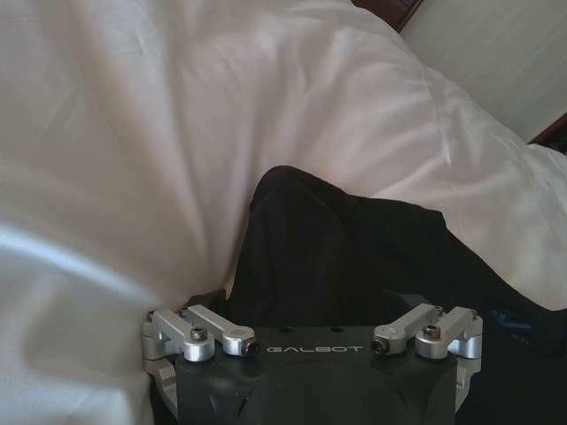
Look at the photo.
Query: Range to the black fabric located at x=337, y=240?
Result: I'd say 226 mm.
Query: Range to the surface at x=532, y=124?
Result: I'd say 3004 mm.
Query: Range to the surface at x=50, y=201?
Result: I'd say 130 mm.
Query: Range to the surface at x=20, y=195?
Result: I'd say 122 mm.
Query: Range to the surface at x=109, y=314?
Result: I'd say 130 mm.
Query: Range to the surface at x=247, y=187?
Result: I'd say 238 mm.
